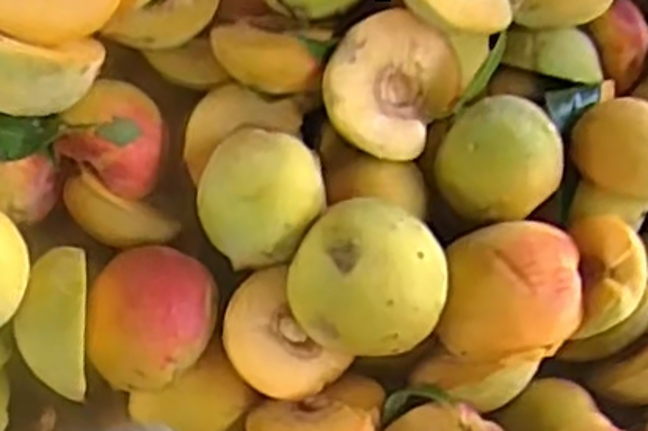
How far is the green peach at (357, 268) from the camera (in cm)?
40.4
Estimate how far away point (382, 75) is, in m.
0.407
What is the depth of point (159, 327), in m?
0.404
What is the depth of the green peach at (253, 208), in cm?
41.3
